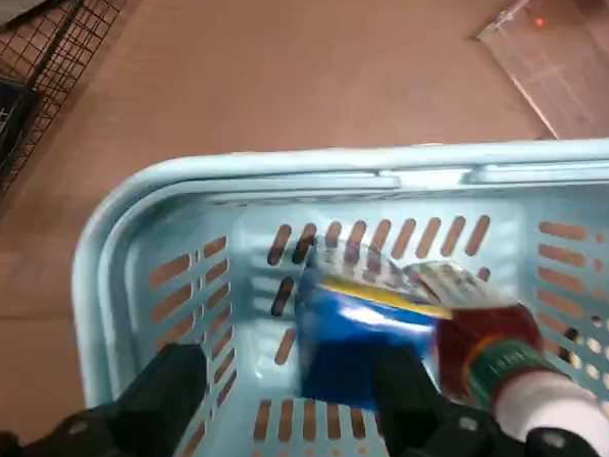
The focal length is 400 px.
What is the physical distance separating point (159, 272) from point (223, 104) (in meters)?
0.180

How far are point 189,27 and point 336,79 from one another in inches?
5.12

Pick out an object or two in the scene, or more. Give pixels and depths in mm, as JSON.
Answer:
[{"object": "Oreo cookies", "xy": [353, 338], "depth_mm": 172}, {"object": "Oriental Leaf", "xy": [496, 359], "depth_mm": 192}]

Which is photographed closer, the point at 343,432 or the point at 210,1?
the point at 343,432

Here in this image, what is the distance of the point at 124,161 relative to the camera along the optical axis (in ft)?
1.139

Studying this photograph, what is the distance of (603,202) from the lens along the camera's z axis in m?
0.242

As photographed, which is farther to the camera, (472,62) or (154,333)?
(472,62)

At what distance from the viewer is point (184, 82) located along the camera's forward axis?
33.7 centimetres

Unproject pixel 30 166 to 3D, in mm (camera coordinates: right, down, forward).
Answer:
(-241, -54, 350)

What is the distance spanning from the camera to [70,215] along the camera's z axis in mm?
355

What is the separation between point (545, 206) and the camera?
308 millimetres

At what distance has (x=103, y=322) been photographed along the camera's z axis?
17.5cm

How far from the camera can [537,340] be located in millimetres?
211

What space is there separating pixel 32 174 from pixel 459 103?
0.377 metres

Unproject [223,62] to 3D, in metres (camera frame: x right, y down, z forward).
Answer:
(-0.068, -0.140, 0.333)

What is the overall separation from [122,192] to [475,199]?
11.16 inches

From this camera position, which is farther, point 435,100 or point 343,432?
point 435,100

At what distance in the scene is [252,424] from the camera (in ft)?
1.023
